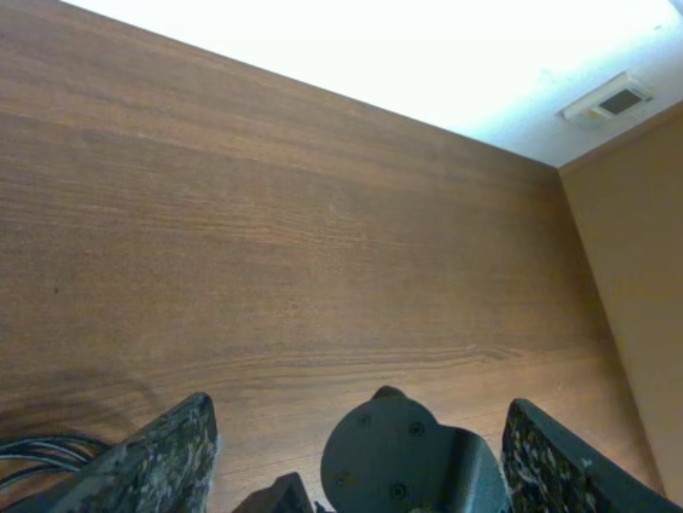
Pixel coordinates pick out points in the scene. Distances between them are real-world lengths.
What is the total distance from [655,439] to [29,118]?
1.136m

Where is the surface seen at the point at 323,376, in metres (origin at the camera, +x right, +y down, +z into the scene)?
(-0.019, 0.135, 0.521)

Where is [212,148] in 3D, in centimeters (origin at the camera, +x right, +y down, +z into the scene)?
(-14.7, -12.4, 54.2)

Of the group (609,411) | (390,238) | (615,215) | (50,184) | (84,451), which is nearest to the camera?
(84,451)

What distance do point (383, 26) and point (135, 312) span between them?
1.493 ft

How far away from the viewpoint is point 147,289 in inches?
17.54

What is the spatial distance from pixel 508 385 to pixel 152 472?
2.353 ft

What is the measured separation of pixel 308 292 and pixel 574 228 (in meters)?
0.762

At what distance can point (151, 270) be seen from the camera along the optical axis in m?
0.455

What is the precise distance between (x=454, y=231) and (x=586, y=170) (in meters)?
0.515

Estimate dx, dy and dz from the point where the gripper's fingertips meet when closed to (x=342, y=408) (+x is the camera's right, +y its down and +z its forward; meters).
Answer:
(-0.004, 0.137, 0.426)

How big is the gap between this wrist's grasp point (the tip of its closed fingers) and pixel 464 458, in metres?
0.111

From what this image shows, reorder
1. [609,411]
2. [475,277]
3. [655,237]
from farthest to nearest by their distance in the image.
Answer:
[655,237]
[609,411]
[475,277]

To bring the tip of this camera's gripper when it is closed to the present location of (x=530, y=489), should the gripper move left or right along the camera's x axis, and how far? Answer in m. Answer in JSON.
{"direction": "right", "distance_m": 0.030}

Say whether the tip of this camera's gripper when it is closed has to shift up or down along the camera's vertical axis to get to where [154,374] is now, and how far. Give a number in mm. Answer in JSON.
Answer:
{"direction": "down", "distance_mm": 71}

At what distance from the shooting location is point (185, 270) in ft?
1.555

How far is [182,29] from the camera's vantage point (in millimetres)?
555

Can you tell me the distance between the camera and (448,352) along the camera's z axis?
0.652 metres

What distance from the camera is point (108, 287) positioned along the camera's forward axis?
16.85 inches

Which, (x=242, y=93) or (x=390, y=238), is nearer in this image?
(x=242, y=93)

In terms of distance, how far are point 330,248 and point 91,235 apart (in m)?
0.267

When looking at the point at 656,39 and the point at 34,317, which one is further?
the point at 656,39

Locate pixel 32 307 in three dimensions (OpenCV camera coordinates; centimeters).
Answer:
(-25.1, 4.1, 38.9)

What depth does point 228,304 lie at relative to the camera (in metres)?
0.487

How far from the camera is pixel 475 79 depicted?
2.376 ft

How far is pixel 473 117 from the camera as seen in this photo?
0.831 metres

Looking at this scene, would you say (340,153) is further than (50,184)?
Yes
